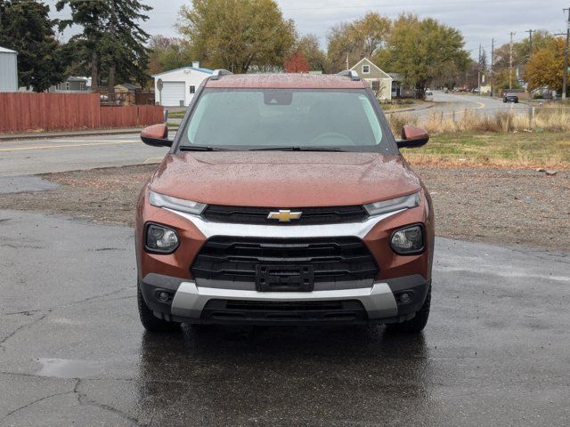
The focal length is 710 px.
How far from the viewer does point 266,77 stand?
626 centimetres

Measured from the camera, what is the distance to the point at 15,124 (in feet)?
107

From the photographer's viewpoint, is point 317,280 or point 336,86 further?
point 336,86

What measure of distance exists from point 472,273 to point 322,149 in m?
2.42

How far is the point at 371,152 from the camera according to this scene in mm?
5301

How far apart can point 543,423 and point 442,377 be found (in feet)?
2.44

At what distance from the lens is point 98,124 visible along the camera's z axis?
1485 inches

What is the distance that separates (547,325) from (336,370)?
1.87 meters

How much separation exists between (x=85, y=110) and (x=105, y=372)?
34262mm

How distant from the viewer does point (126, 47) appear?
193 feet

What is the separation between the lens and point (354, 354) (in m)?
4.65

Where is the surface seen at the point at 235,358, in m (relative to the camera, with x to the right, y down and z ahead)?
(-0.32, 0.92, 4.55)

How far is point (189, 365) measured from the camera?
14.5ft

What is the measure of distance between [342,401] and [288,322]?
1.83ft

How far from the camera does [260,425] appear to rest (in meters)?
3.58

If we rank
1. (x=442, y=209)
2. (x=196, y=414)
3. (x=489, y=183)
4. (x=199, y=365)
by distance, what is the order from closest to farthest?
(x=196, y=414), (x=199, y=365), (x=442, y=209), (x=489, y=183)

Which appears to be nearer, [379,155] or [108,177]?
[379,155]

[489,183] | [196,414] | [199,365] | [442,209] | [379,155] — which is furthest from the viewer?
[489,183]

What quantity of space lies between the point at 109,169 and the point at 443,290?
11842mm

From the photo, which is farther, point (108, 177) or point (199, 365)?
point (108, 177)

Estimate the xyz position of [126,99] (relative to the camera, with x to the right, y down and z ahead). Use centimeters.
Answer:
(-1500, -1086, 6762)

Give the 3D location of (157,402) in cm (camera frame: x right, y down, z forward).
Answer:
(-69, 102, 385)

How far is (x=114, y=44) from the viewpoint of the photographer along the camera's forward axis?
190 ft
